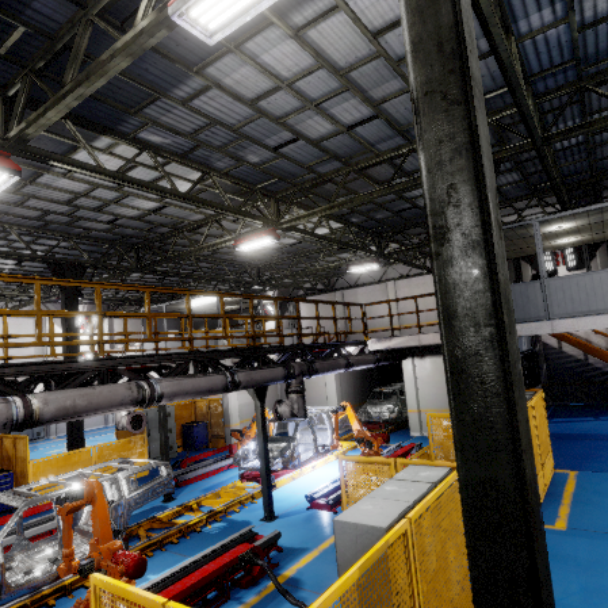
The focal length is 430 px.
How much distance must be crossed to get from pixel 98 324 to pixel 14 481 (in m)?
9.50

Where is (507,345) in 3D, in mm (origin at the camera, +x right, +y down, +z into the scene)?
(1325, 276, 2796)

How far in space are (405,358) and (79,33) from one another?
1423cm

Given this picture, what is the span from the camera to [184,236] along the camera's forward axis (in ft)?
54.8

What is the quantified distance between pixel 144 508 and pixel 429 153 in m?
12.7

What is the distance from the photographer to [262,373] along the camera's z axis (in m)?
10.1

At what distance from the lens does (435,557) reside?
4544 mm

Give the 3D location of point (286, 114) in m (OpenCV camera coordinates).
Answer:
(-0.38, -4.17, 9.66)

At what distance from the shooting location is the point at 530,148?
975cm

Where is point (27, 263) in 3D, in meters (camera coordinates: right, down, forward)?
(-12.55, -1.82, 19.97)

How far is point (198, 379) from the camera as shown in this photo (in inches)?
338

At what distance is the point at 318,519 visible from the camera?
33.2 ft

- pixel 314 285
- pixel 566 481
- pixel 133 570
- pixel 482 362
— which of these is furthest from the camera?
pixel 314 285

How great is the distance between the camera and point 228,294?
34.1 ft

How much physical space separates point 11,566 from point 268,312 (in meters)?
26.1

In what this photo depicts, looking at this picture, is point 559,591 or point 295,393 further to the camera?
point 295,393

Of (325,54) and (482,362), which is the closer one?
(482,362)

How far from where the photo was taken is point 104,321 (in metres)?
32.7

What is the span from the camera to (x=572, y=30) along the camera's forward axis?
7670 millimetres

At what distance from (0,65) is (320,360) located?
9243 mm

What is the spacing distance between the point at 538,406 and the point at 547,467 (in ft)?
5.22

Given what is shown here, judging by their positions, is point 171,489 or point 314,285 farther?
point 314,285

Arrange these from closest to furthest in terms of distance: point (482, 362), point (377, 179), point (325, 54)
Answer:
1. point (482, 362)
2. point (325, 54)
3. point (377, 179)
